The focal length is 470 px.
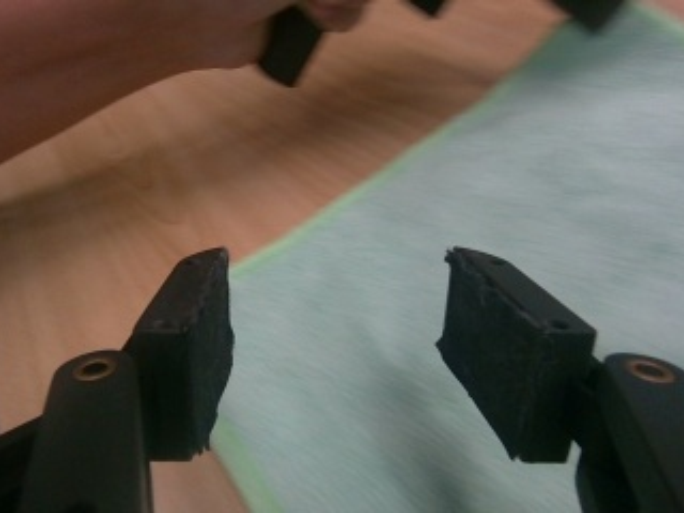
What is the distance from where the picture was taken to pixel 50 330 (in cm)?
18.7

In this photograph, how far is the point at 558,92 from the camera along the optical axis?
22.4cm

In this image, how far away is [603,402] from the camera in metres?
0.07

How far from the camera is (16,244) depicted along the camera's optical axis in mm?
230

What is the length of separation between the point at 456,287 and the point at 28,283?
20.5 centimetres

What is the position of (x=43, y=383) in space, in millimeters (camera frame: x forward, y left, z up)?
(170, 116, -50)

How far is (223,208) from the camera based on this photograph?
8.55 inches

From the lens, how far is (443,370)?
0.484 feet

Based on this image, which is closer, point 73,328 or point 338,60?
point 73,328

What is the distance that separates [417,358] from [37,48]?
0.18 metres

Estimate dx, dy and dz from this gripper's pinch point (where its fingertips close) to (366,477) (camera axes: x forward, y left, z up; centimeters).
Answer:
(1.8, -0.9, -5.6)

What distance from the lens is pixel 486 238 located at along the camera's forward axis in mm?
178

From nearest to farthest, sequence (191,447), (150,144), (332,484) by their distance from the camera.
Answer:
(191,447), (332,484), (150,144)

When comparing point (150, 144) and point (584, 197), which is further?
point (150, 144)

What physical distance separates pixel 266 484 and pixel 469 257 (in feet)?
0.29

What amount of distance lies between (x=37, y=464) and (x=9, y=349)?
17.5 cm

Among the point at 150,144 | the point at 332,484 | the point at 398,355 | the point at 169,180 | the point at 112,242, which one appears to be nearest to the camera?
the point at 332,484

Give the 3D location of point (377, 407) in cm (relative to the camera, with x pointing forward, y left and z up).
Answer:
(14.3, -1.0, -4.6)

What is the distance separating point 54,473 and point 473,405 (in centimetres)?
11.7

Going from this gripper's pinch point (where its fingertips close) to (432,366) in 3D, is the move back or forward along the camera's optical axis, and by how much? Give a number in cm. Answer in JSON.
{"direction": "forward", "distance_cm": 3.6}

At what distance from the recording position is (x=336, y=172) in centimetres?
21.8

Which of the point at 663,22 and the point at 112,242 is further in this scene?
the point at 663,22

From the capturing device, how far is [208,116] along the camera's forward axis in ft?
0.90

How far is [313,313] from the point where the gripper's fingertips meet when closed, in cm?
5.9

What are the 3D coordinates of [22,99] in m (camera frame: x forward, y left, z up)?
(0.177, 0.130, 0.064)

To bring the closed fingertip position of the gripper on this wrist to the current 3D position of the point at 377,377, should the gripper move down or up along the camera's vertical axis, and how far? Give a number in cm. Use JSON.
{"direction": "down", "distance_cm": 3.2}

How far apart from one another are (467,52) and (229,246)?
0.562 feet
